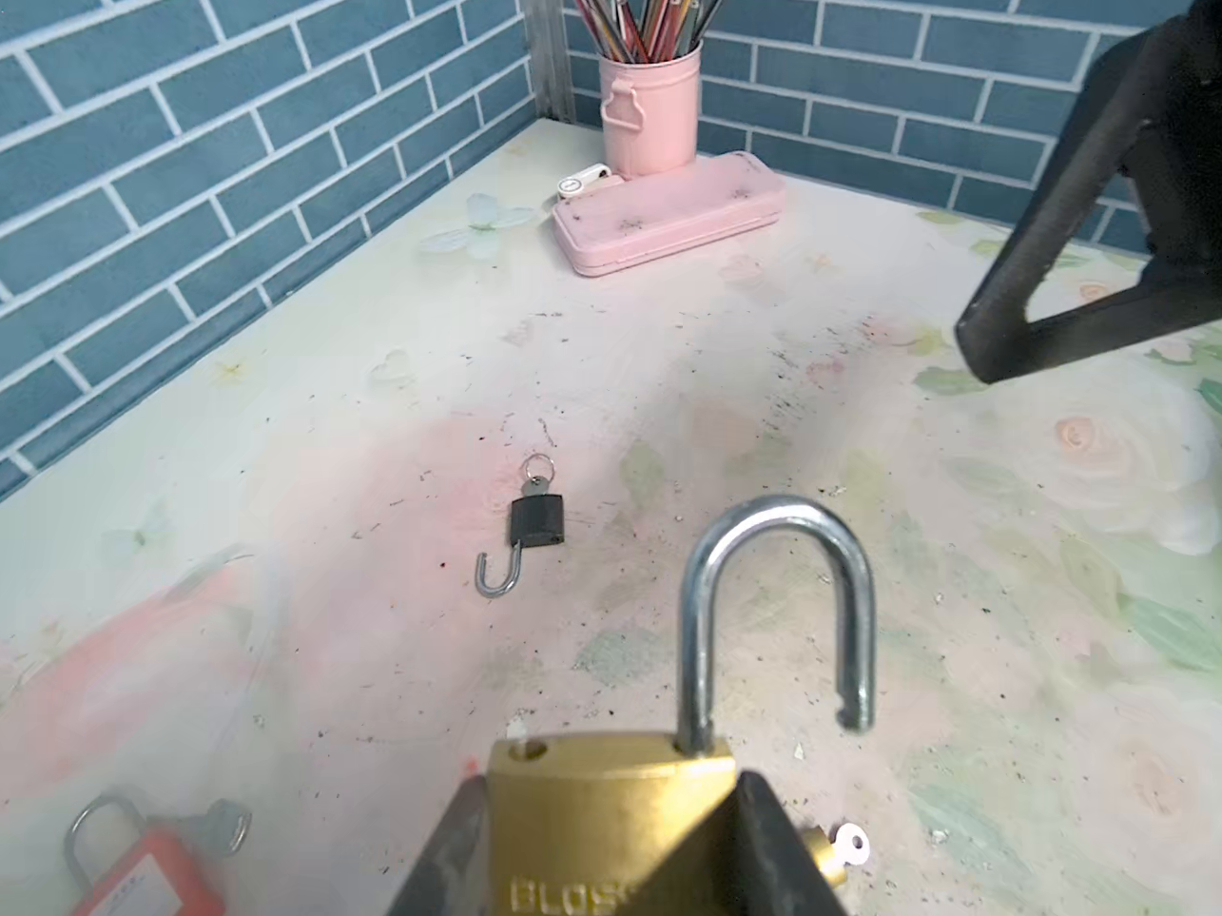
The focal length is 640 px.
Q: Treating the picture as a map oriented with south at the top, which is further south: the red padlock at x=154, y=905 or the pink cup? Return JSON.
A: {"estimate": "the pink cup"}
Q: Tapping the red padlock at x=154, y=905 on its right side as the camera sees it: will that move the red padlock at x=154, y=905 away from the pink cup? Return JSON.
A: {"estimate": "yes"}
Q: With +z pointing forward from the camera, does the pink cup have the lesser z coordinate compared with the red padlock at x=154, y=905? Return JSON.
A: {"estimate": "no"}
Q: Sliding a ruler held flat across the picture from its top edge downward, which of the pink cup or the red padlock at x=154, y=905 does the ruler reach first? Return JSON.
A: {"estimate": "the pink cup"}
Q: After rotating the image 180 degrees, is the red padlock at x=154, y=905 on the right or left of the pink cup? Return JSON.
A: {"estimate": "right"}
